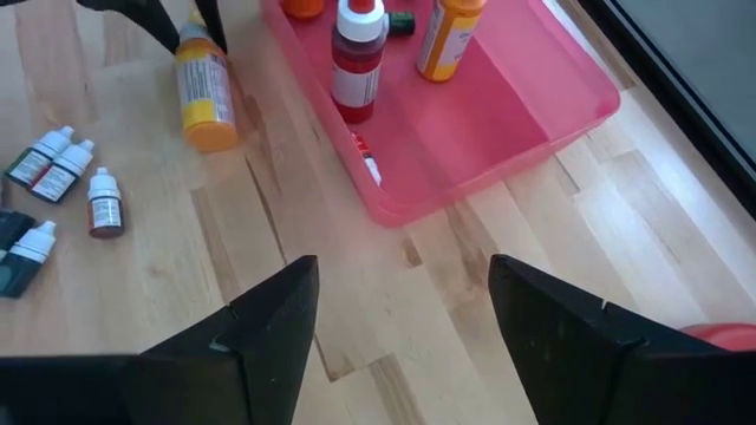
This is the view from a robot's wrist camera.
(1) To widen the gripper's gap from the red tray at (455, 133), is a move to the left or to the right needed?
[A] left [B] right
Solution: A
(2) Down or up — which way should the gripper shift in the frame to approach the yellow bottle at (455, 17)?
[A] down [B] up
Solution: B
(3) If someone slid the yellow bottle over to the red tray at (455, 133), would it travel up or down in the frame?
[A] down [B] up
Solution: A
(4) If we want the gripper farther from the yellow bottle, do we nudge it right or left?
[A] left [B] right
Solution: A
